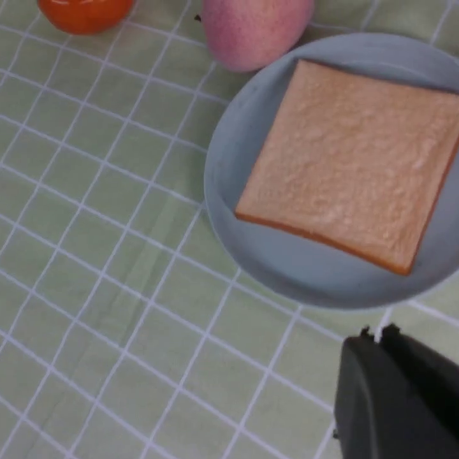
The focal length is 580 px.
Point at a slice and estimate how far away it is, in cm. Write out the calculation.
Pixel: (361, 144)
Edge pixels: (271, 129), (441, 188)
Apparent size = √((441 − 271)² + (188 − 129)²) = 180 px
Physical size ≈ 10.9 cm
Depth = focal length × physical size ÷ apparent size = 580 × 10.9 ÷ 180 = 35.1 cm
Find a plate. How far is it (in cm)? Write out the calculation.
Pixel: (310, 273)
Edge pixels: (323, 39), (389, 304)
Apparent size = √((389 − 323)² + (304 − 39)²) = 273 px
Physical size ≈ 19.0 cm
Depth = focal length × physical size ÷ apparent size = 580 × 19.0 ÷ 273 = 40.4 cm
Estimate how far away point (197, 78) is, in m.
0.465
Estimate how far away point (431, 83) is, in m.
0.383
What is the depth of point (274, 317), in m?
0.386
